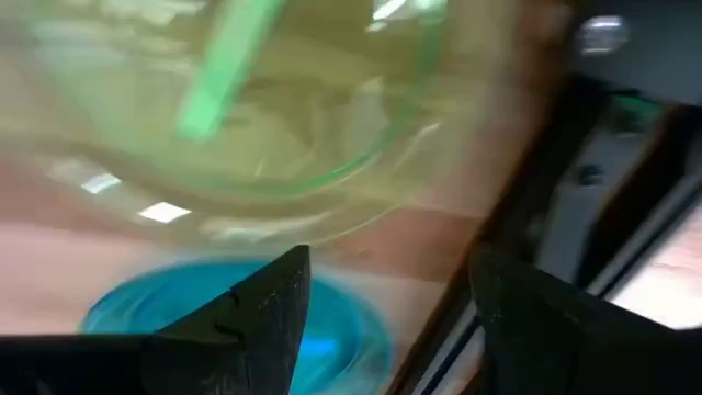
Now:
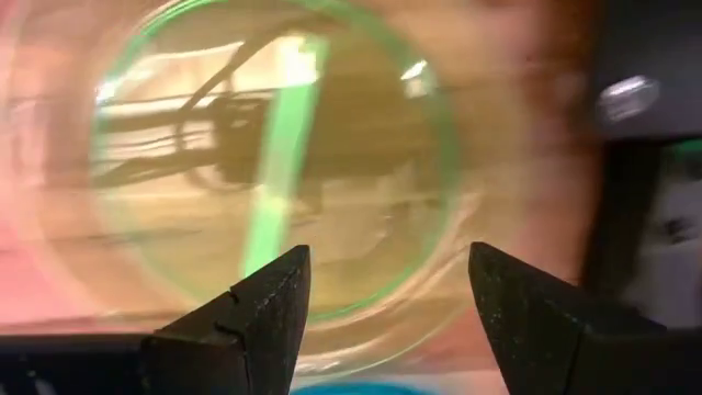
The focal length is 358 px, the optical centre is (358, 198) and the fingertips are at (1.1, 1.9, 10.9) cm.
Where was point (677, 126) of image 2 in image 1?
[629, 77]
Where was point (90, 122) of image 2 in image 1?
out of view
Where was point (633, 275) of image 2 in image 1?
[545, 209]
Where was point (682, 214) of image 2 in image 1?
[598, 161]
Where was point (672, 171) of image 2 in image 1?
[605, 120]
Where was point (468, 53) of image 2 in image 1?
out of view
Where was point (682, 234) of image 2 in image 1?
[593, 178]
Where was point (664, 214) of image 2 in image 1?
[585, 158]
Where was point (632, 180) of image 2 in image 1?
[572, 122]
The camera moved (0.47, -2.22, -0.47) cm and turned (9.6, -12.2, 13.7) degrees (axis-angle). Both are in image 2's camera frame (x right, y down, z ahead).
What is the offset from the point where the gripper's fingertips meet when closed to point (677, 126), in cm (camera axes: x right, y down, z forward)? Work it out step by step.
In image 1: (629, 77)
Lens distortion: small
Without the rotation = (629, 77) rotated by (-9.6, 12.2, -13.7) degrees = (711, 46)
Disparity in y = 46 - 126 = -80 px
Pixels from centre = 46 - 198 = -152 px
Depth = (focal length * move down - pixels from centre * move ahead) / disparity = (358 * (-2.22) - (-152) * (-0.47)) / (-80) = (-794.76 - 71.44) / (-80) = -866.2 / (-80) = 10.8 cm
Right of the camera = (x - centre x) * depth / focal length = (677 - 358) * 10.8 / 358 = 9.6 cm
Down from the camera = (y - centre y) * depth / focal length = (126 - 198) * 10.8 / 358 = -2.2 cm
Offset = (right, down, depth) - fingertips = (9.6, -2.2, 10.8) - (1.1, 1.9, 10.9) = (8.5, -4.1, -0.1) cm
Is that point where the fingertips would close? no
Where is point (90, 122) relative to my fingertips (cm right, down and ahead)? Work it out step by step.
In image 1: out of view, so can't triangulate
Depth by eye: about 11.6 cm
Right of the camera = (x - centre x) * depth / focal length = (90 - 358) * 11.6 / 358 = -8.7 cm
Down from the camera = (y - centre y) * depth / focal length = (122 - 198) * 11.6 / 358 = -2.5 cm
Offset = (right, down, depth) - fingertips = (-8.7, -2.5, 11.6) - (1.1, 1.9, 10.9) = (-9.8, -4.4, 0.7) cm
Is that point where the fingertips would close? no
